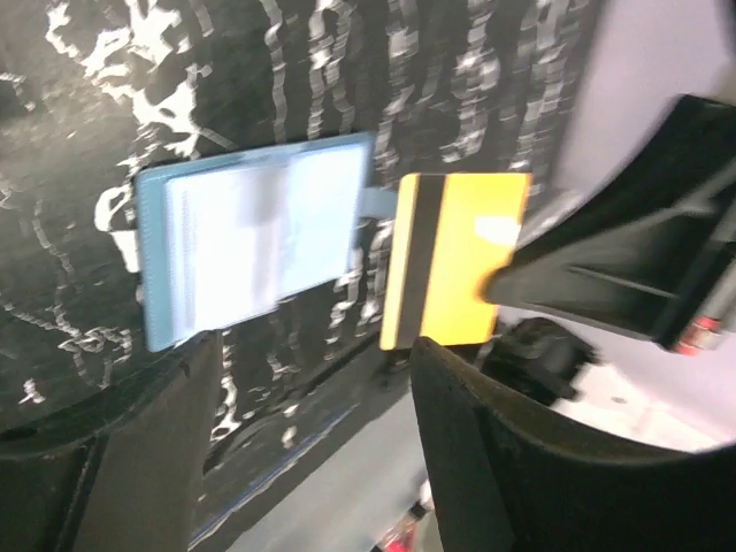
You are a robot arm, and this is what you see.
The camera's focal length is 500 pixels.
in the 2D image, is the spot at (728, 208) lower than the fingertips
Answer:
No.
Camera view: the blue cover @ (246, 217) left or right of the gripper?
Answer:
Left.
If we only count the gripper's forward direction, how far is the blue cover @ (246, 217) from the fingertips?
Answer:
11.6 centimetres.
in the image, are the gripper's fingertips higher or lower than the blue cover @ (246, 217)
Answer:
Lower.
